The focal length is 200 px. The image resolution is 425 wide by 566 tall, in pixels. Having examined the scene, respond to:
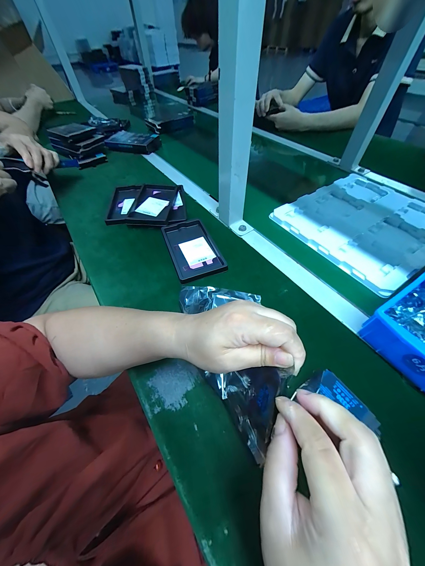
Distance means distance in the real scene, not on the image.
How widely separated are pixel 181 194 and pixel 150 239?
202mm

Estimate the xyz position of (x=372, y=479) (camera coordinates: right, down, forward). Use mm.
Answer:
(84, 103, 106)

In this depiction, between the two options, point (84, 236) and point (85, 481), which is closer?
point (85, 481)

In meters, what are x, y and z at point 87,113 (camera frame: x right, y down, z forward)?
(-0.692, -0.941, 1.119)

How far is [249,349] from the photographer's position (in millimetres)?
166

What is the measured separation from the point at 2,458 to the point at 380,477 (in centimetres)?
26.4

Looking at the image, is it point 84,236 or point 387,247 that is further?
point 84,236

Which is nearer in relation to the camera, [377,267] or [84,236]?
[377,267]

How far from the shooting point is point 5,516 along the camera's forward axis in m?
0.145

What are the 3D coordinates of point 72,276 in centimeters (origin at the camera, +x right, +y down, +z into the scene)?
(-49.7, -2.4, 71.7)

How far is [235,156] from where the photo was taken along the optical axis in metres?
0.353

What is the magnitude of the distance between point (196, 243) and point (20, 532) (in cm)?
39.7

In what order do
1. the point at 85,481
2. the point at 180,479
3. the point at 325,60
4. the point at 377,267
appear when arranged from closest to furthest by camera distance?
the point at 85,481 < the point at 180,479 < the point at 377,267 < the point at 325,60

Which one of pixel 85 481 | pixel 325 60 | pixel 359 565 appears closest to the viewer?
pixel 359 565

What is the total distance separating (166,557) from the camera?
0.677ft

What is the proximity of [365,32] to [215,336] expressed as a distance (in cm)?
131.8

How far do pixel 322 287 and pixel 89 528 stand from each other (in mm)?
400

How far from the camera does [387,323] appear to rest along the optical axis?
24.7 cm

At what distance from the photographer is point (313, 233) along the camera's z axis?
0.434m

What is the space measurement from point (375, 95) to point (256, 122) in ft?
1.802

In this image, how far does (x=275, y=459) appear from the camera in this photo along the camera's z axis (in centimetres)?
13.4

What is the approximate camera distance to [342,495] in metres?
0.101

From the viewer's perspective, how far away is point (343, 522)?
0.095m
